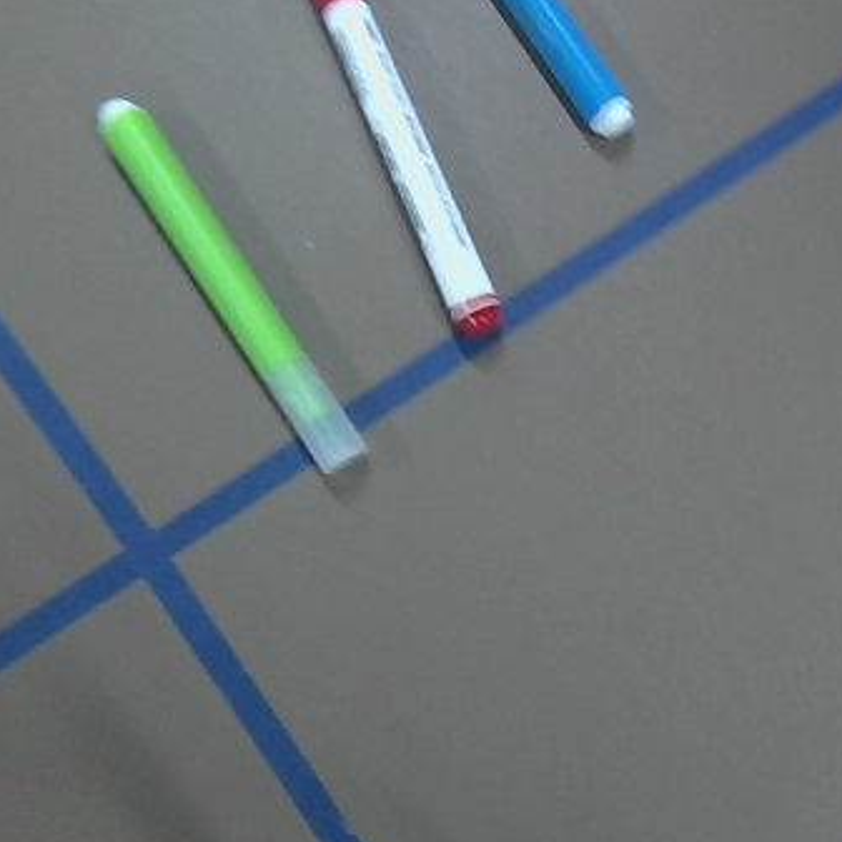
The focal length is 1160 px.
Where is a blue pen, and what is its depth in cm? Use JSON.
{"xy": [592, 88], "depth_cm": 37.9}
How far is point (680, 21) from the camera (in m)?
0.40
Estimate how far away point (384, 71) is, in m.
0.37
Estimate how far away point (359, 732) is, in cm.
35.5
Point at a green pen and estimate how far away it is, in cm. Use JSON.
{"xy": [131, 131], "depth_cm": 36.2}
